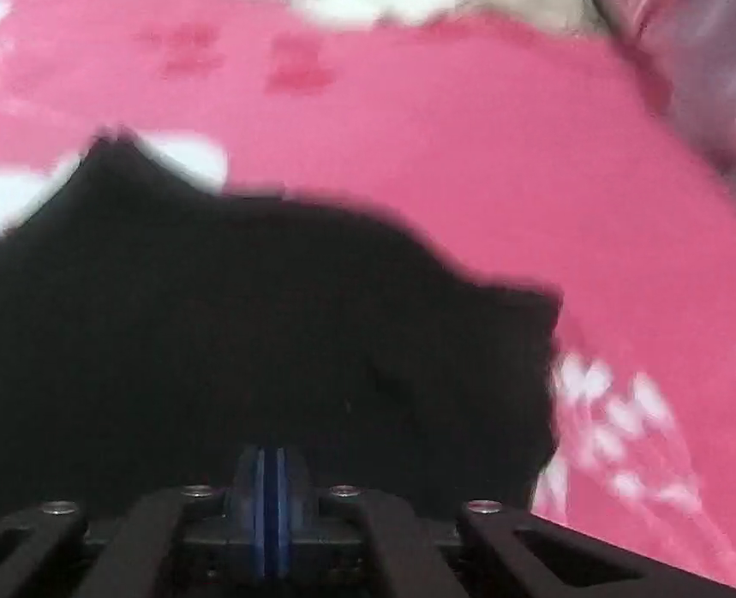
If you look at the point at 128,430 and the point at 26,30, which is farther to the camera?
the point at 26,30

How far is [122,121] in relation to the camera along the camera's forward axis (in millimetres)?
373

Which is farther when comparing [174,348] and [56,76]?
[56,76]

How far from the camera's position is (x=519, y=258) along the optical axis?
0.926 ft

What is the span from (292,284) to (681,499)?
0.524 ft

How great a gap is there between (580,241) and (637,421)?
106 millimetres

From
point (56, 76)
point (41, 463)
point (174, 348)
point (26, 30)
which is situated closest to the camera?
point (41, 463)

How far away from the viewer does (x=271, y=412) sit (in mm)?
190

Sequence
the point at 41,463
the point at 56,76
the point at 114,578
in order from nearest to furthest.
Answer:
the point at 114,578 → the point at 41,463 → the point at 56,76

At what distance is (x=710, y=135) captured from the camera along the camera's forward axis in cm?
35.6

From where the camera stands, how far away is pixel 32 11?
0.527m

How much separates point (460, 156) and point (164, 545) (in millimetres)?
303

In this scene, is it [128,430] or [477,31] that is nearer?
[128,430]

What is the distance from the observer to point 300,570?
0.281 ft

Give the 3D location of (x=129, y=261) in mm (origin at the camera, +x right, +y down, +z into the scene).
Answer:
(-95, -15, 244)

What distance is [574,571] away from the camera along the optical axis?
0.245 feet

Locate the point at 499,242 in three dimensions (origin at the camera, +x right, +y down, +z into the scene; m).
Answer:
(0.061, -0.026, 0.290)

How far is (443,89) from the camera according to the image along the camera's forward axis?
412 millimetres

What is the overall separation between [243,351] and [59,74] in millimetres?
342

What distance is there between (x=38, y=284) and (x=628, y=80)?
16.89 inches

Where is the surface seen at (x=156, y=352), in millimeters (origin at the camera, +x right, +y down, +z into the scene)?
(-73, 19, 213)

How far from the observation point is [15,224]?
0.280 m

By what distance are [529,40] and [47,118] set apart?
0.376 m
